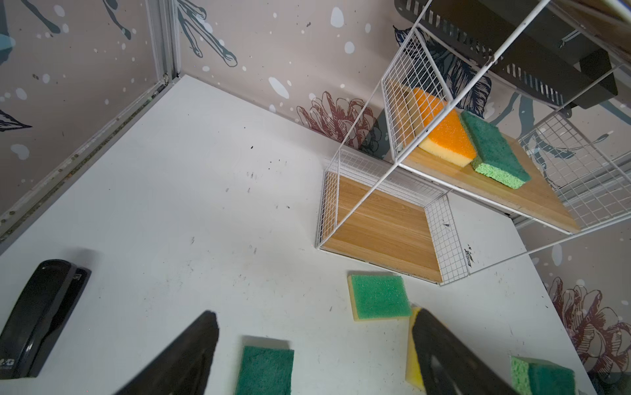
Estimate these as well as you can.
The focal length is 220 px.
Using the usual image convention with the origin at the top-left corner, which has a greater row index: the lighter green sponge at pixel (540, 377) or the yellow sponge at pixel (448, 143)? Format: JSON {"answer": "the lighter green sponge"}
Seen from the camera, in which direction would pushing the lighter green sponge at pixel (540, 377) sideways never bring it nearer to the hidden dark green sponge at pixel (266, 364): left or right? Format: JSON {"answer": "right"}
Camera's view: is rightward or leftward the way to push the hidden dark green sponge at pixel (266, 364) so it ends up touching the lighter green sponge at pixel (540, 377)? Format: JSON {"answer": "rightward"}
If the yellow sponge at pixel (448, 143) slid sideways at a constant speed, which way, left or right, would get it out of the photo later? Format: JSON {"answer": "left"}
